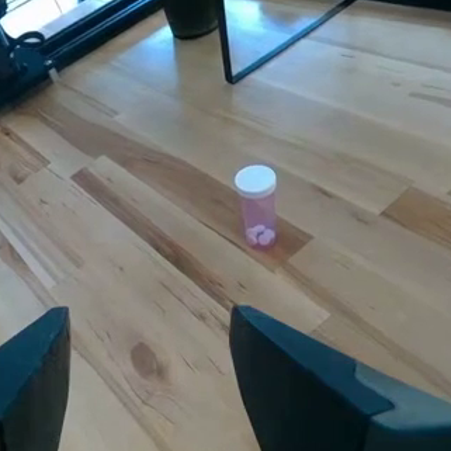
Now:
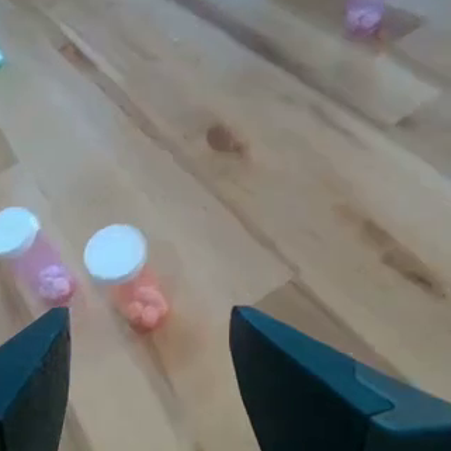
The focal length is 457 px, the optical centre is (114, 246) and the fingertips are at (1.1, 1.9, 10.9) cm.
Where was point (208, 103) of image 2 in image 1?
[131, 315]
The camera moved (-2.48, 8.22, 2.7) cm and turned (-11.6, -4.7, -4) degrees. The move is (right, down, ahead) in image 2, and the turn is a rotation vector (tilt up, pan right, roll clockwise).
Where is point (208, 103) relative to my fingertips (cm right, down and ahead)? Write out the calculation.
Same point in image 1: (131, 315)
Lens distortion: small
With the camera's turn undone = (131, 315) rotated by (11.6, 4.7, 4) degrees = (167, 224)
Parallax in y = 224 - 103 = 121 px
Pixels from centre = 224 - 246 = -22 px
Depth = (focal length × move down - pixels from centre × move ahead) / parallax = (457 × 8.22 - (-22) × 2.7) / 121 = (3756.54 - (-59.4)) / 121 = 3815.94 / 121 = 31.5 cm
Right of the camera = (x - centre x) × depth / focal length = (208 - 114) × 31.5 / 457 = 6.5 cm
Down from the camera = (y - centre y) × depth / focal length = (103 - 246) × 31.5 / 457 = -9.9 cm
From the fingertips = (right, down, depth) - fingertips = (6.5, -9.9, 31.5) - (1.1, 1.9, 10.9) = (5.4, -11.8, 20.6) cm
Would the fingertips close on that exact spot? no
